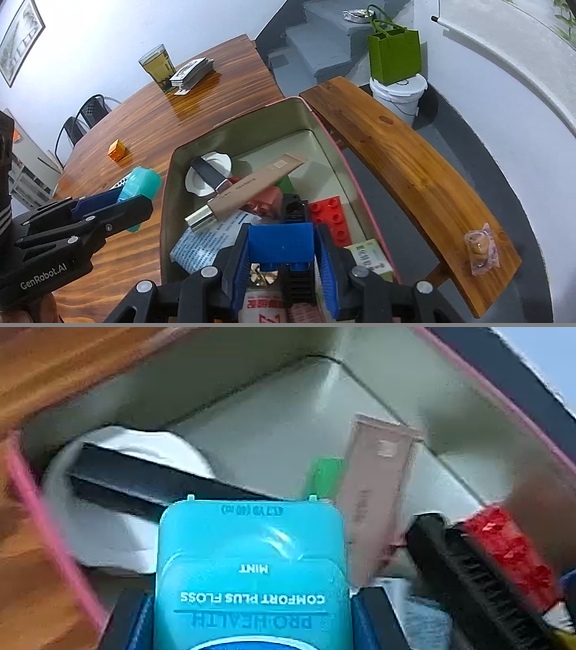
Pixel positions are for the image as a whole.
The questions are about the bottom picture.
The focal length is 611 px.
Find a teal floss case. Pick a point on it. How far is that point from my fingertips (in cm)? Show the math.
Where the fingertips would meet: pixel (244, 609), depth ≈ 13.1 cm
Teal floss case: pixel (255, 621), depth ≈ 11.0 cm
Forward = object depth - fingertip depth = 11.0 - 13.1 = -2.1 cm
Right of the fingertips ≈ 0.2 cm
Down from the fingertips ≈ -0.3 cm
Distance = √(forward² + right² + down²) = √((-2.1)² + 0.2² + (-0.3)²) = 2.1 cm
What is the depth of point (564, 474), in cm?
22.8
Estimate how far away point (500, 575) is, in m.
0.219
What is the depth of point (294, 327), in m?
0.285
